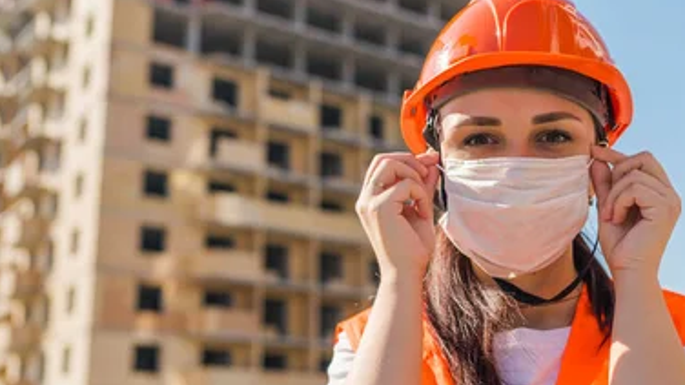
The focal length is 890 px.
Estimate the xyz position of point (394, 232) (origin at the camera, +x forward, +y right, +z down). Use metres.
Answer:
(1.90, 0.11, 0.09)

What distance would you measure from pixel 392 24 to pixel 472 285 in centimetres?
4176

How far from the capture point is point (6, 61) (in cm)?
4629

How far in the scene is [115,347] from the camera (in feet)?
109

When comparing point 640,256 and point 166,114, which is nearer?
point 640,256

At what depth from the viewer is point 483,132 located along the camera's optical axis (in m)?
2.02

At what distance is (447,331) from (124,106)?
35.3m

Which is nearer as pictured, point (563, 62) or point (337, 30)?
point (563, 62)

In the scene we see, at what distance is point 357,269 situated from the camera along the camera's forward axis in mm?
39708

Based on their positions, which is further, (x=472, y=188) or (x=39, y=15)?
(x=39, y=15)

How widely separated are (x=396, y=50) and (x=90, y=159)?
1595 centimetres

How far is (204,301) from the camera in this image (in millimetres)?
36070

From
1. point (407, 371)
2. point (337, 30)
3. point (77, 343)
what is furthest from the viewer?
point (337, 30)

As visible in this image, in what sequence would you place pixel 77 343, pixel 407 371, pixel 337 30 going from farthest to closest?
1. pixel 337 30
2. pixel 77 343
3. pixel 407 371

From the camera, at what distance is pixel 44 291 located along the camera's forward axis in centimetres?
3849

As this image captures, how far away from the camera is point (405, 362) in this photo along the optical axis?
174 centimetres

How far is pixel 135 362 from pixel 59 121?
39.3ft

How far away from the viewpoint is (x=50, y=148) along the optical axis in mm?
40006

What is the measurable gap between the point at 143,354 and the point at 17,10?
20.3 m

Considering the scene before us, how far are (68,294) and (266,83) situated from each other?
12.0m

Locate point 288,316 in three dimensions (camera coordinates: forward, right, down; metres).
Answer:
(37.61, -2.24, 5.20)

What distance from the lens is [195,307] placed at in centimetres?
3508

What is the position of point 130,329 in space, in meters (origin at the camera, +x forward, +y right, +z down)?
(33.83, -7.93, 5.12)
